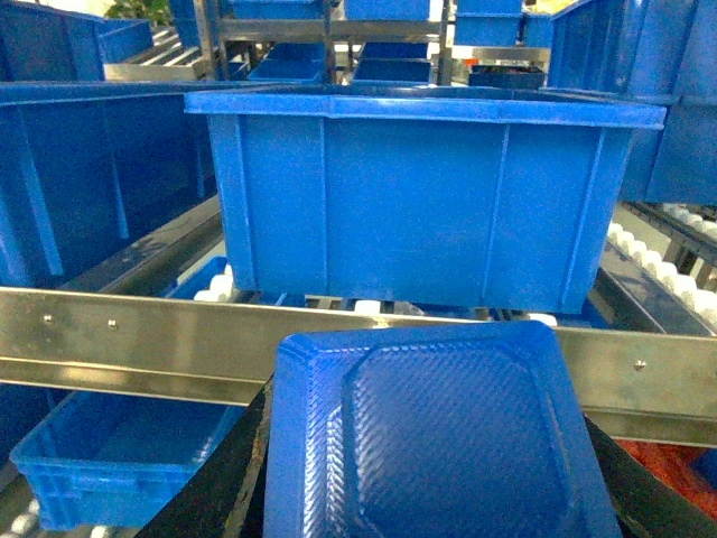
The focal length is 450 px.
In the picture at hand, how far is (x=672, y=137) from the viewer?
71.1cm

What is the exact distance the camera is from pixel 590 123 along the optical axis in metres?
0.306

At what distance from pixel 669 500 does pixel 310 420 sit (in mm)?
51

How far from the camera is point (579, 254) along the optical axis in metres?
0.358

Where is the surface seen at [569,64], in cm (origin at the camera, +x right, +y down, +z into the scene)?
(39.8, -43.0, 89.4)

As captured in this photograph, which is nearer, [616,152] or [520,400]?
[520,400]

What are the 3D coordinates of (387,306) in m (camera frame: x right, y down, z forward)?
(0.016, 0.023, 0.398)

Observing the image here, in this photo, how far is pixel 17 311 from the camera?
35.6cm

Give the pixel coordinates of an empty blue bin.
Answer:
(112,460)

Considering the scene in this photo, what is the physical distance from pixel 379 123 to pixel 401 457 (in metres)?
0.299

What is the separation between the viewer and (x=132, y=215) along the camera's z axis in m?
0.482

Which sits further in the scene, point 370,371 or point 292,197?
point 292,197

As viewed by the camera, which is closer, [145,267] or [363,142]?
[363,142]

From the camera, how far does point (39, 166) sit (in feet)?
1.196

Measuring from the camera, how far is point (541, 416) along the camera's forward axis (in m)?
0.066

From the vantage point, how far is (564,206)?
340 mm

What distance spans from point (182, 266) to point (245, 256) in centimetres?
14.0

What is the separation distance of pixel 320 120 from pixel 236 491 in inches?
12.07
